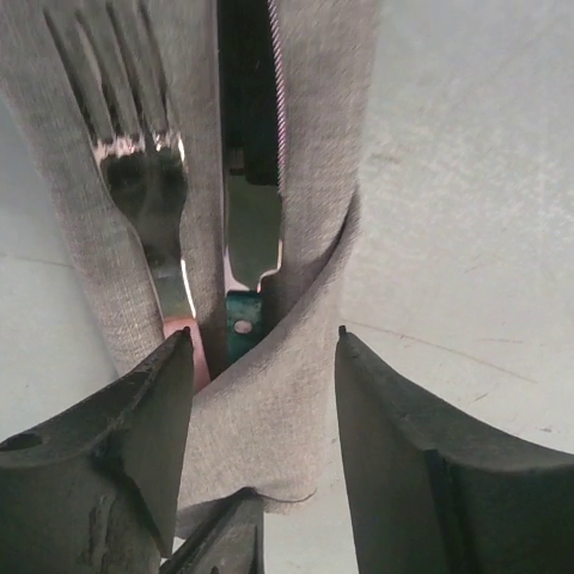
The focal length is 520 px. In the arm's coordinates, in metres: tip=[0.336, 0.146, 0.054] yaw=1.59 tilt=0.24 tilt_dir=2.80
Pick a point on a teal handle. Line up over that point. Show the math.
Teal handle: at (245, 325)
Where the gripper would land: (258, 296)
Error right in the image ≈ -0.004 m
Error up in the image ≈ -0.011 m
Image right, in the arm's axes = (cos(yaw), sin(yaw)) = (cos(1.59), sin(1.59)) = (-0.019, 1.000)
Image up, in the arm's axes = (-sin(yaw), cos(yaw)) = (-1.000, -0.019)
Move = error right × image right + error up × image up = -0.004 × (-0.019, 1.000) + (-0.011) × (-1.000, -0.019) = (0.011, -0.004) m
Target = tip + move = (0.336, 0.146) + (0.011, -0.004) = (0.347, 0.142) m
Distance to move = √(0.011² + (-0.004)²) = 0.012 m
Lined up to begin with (within 0.02 m)? 0.012 < 0.02, so yes
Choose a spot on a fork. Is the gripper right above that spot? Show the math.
Fork: at (102, 32)
Where the gripper would land: (258, 296)
Error right in the image ≈ -0.032 m
Error up in the image ≈ 0.082 m
Image right, in the arm's axes = (cos(yaw), sin(yaw)) = (cos(1.59), sin(1.59)) = (-0.019, 1.000)
Image up, in the arm's axes = (-sin(yaw), cos(yaw)) = (-1.000, -0.019)
Move = error right × image right + error up × image up = -0.032 × (-0.019, 1.000) + 0.082 × (-1.000, -0.019) = (-0.081, -0.034) m
Target = tip + move = (0.336, 0.146) + (-0.081, -0.034) = (0.255, 0.112) m
Distance to move = √((-0.081)² + (-0.034)²) = 0.088 m
Lined up (within 0.02 m)? 0.088 ≥ 0.02, so no
